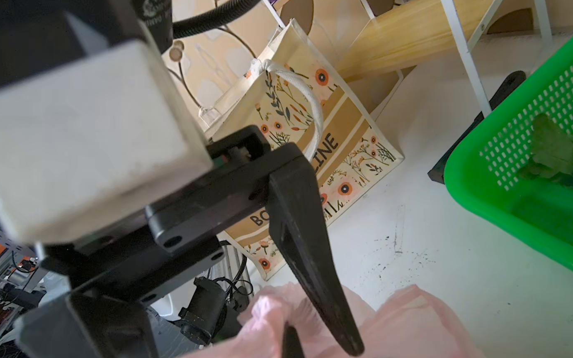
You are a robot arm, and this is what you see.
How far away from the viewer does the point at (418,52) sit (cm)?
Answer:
~42.2 cm.
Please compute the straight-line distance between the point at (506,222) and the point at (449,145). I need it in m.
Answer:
~0.257 m.
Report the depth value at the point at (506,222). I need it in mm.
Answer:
~262 mm.
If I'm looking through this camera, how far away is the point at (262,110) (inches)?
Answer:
~17.2 in.
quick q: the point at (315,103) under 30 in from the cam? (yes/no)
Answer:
Yes.
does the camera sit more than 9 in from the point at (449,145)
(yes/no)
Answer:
Yes.
